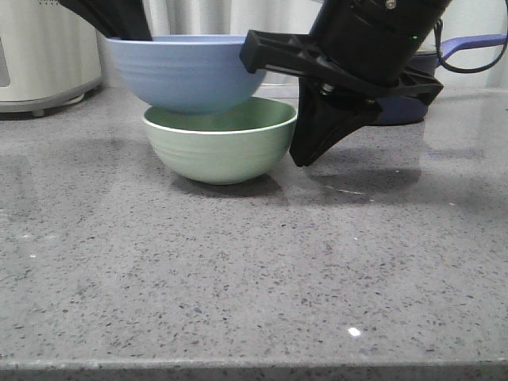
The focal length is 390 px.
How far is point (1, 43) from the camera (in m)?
0.476
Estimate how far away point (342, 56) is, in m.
0.243
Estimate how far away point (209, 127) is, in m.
0.398
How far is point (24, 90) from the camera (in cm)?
49.9
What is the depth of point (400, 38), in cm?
22.8
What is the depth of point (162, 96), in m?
0.283
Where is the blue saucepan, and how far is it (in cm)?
(399, 109), 48.8 cm
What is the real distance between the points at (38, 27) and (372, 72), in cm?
45.1
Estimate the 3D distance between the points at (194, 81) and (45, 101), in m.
0.345
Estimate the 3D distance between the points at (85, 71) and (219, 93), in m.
0.427
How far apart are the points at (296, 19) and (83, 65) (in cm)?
38.9
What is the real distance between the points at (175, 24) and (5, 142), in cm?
43.9
